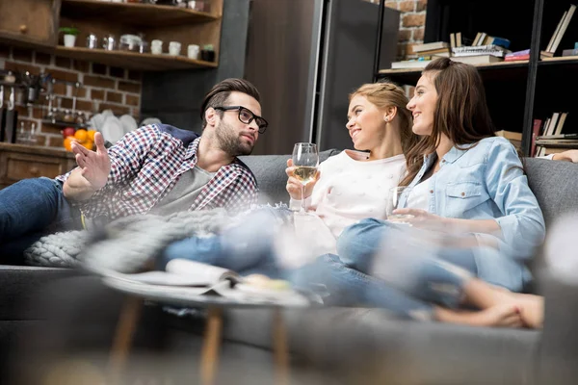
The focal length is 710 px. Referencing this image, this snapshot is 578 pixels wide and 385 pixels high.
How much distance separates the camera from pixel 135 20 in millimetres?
3656

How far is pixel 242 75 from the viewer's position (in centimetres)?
339

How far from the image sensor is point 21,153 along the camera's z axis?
3006 millimetres

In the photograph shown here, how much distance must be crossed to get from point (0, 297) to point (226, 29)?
3.22 metres

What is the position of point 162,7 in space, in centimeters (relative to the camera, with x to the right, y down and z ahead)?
(-61, -89, 338)

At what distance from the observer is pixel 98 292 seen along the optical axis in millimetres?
234

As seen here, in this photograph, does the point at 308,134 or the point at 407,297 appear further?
the point at 308,134

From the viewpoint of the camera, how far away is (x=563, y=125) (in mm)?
2824

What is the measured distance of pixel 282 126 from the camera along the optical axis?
11.1 feet

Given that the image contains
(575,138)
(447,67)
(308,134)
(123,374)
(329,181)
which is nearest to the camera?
(123,374)

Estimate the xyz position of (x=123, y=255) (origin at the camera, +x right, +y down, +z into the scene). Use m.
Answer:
(-0.05, 0.02, 0.23)

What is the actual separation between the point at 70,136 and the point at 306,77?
120cm

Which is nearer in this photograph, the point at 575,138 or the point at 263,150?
the point at 575,138

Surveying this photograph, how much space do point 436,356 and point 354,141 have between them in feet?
4.23

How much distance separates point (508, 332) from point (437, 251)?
0.12ft

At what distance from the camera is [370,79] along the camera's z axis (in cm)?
360

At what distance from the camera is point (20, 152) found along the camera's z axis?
9.85ft

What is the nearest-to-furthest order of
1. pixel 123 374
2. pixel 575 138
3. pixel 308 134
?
1. pixel 123 374
2. pixel 575 138
3. pixel 308 134

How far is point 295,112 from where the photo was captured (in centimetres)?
337

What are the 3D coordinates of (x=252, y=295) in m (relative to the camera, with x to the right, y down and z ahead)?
(-0.01, 0.03, 0.23)

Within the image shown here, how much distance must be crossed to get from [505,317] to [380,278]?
0.14ft

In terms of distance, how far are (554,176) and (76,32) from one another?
279 centimetres

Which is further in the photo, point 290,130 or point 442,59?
point 290,130
